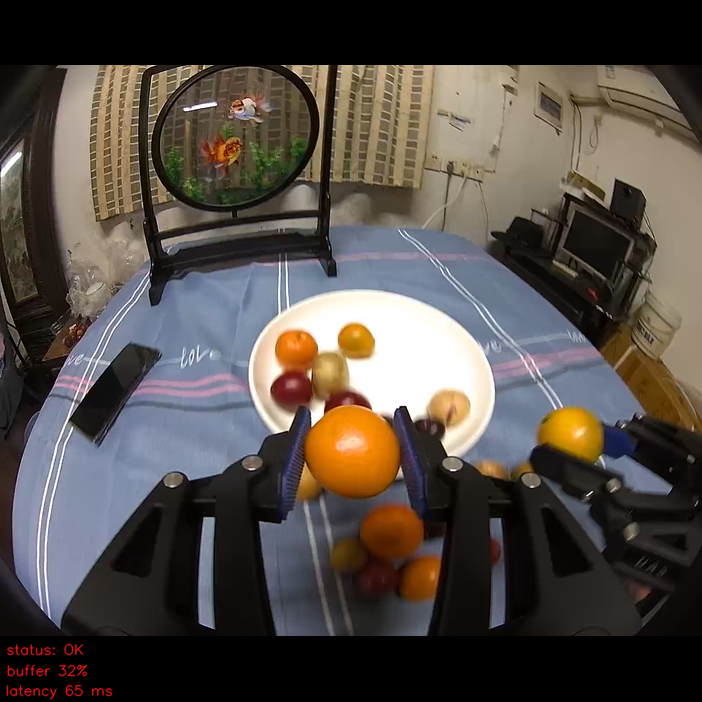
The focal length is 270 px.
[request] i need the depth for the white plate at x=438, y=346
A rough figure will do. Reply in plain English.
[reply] The z-distance from the camera to the white plate at x=438, y=346 is 0.32 m.
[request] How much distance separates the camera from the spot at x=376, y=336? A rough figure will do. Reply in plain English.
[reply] The camera sees the spot at x=376, y=336 at a depth of 0.34 m.
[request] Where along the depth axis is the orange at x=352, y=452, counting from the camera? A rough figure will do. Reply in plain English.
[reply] In camera coordinates, the orange at x=352, y=452 has a depth of 0.09 m.
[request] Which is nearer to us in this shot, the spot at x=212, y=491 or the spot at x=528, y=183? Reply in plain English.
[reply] Between the spot at x=212, y=491 and the spot at x=528, y=183, the lens is nearest to the spot at x=212, y=491.
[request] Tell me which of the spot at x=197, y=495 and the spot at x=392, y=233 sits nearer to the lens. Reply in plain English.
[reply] Checking the spot at x=197, y=495 against the spot at x=392, y=233, the one with less depth is the spot at x=197, y=495.
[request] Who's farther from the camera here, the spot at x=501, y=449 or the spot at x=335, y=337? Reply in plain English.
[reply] For the spot at x=501, y=449 versus the spot at x=335, y=337, the deeper object is the spot at x=335, y=337.
